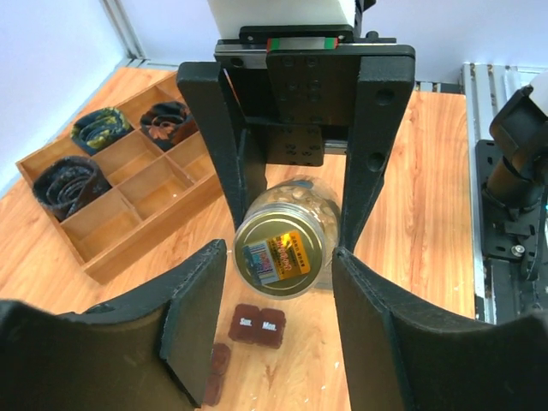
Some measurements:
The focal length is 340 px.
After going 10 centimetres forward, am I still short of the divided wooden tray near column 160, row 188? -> yes
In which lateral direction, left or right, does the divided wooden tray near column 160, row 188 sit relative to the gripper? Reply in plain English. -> Looks like left.
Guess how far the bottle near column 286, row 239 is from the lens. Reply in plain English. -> Around 13.7 centimetres.
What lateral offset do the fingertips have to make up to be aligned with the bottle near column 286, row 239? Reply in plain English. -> Should be 0.4 centimetres right.
